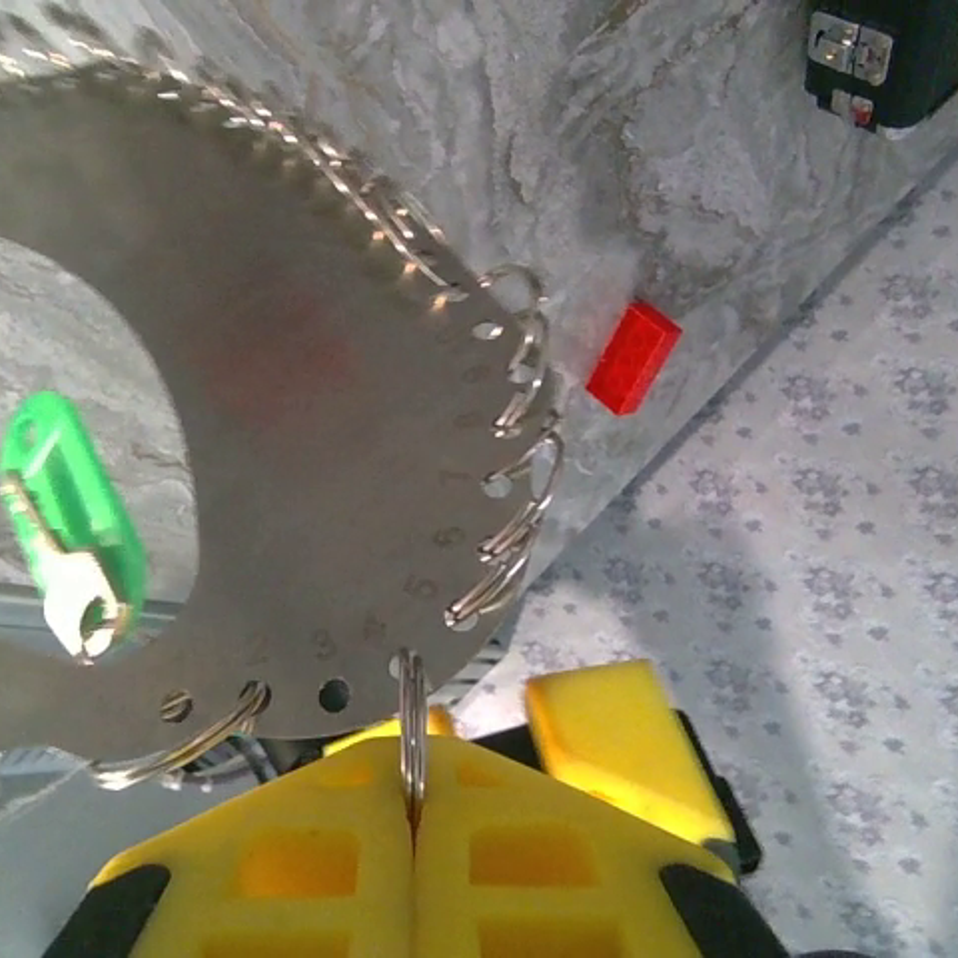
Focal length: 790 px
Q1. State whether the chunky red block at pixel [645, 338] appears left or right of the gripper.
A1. Right.

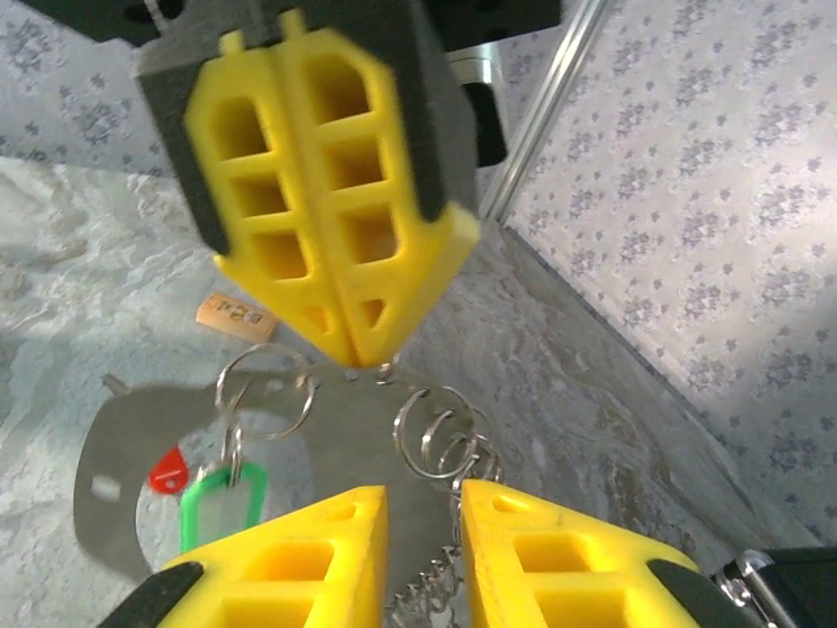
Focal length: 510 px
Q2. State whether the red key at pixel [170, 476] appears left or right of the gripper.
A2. Left.

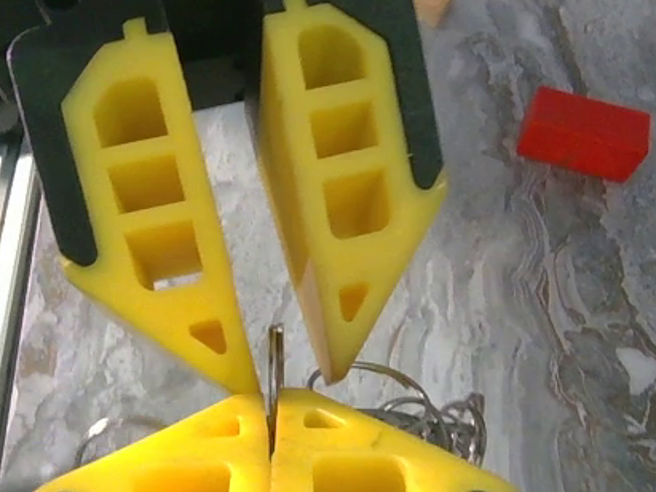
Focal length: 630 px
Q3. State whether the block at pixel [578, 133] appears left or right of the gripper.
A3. Right.

